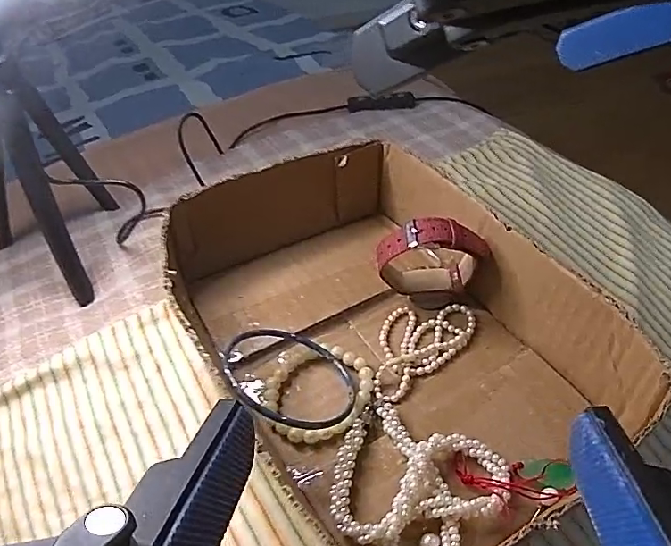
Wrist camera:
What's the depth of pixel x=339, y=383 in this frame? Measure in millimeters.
297

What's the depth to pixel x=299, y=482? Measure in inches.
9.9

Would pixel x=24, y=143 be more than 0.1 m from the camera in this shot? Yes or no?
Yes

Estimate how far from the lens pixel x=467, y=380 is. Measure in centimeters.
29.2

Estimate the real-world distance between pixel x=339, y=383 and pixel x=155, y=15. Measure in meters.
0.961

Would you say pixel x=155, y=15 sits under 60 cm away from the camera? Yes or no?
No

